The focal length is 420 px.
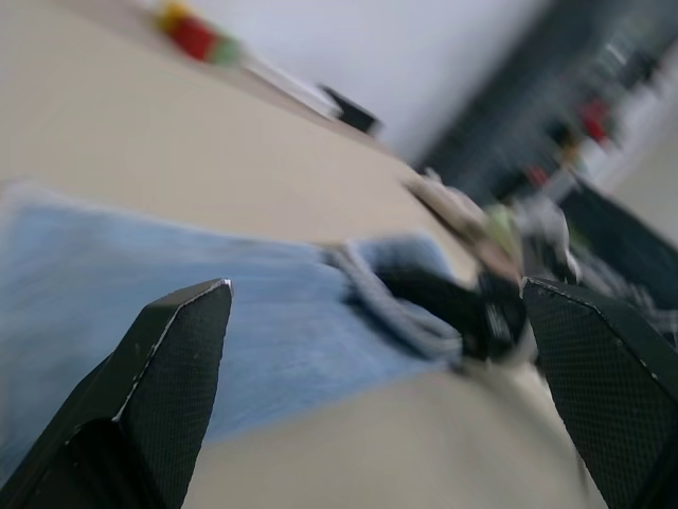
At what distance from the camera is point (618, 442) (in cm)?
6.7

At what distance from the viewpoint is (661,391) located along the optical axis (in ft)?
0.197

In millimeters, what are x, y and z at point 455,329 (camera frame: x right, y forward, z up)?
(81, 291, -49)

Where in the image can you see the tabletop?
(128, 117)

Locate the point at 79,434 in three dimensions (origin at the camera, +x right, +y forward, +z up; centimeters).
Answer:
(-3.4, 5.5, -2.3)

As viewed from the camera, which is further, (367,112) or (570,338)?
(367,112)

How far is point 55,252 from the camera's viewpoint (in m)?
0.145

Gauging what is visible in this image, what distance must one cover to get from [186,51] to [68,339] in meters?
0.500

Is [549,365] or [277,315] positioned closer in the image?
[549,365]

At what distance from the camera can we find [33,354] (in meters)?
0.113

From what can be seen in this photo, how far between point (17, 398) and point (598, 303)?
0.134 m

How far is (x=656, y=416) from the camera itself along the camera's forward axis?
0.061 metres

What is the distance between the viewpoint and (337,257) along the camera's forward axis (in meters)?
0.267

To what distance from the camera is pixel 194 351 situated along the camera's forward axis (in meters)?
0.079

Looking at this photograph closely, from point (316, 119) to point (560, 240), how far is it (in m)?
0.543

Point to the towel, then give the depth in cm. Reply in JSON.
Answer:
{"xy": [265, 308], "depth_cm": 19.1}

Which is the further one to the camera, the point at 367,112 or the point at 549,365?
the point at 367,112

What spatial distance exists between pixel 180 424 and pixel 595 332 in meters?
0.074

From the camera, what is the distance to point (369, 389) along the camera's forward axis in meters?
0.210
